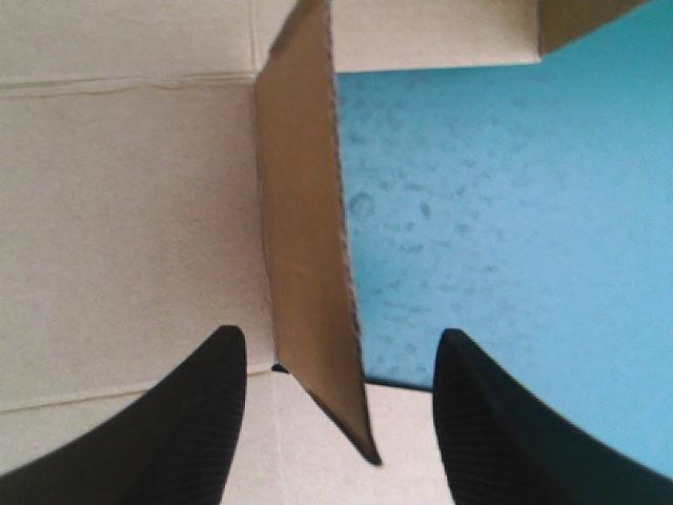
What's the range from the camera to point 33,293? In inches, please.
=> 6.5 inches
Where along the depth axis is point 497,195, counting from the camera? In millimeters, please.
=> 189 millimeters
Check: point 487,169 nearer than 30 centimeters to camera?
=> yep
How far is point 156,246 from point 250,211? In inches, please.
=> 1.3 inches
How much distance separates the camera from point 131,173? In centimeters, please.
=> 16.6 centimeters
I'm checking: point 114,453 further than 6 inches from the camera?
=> nope
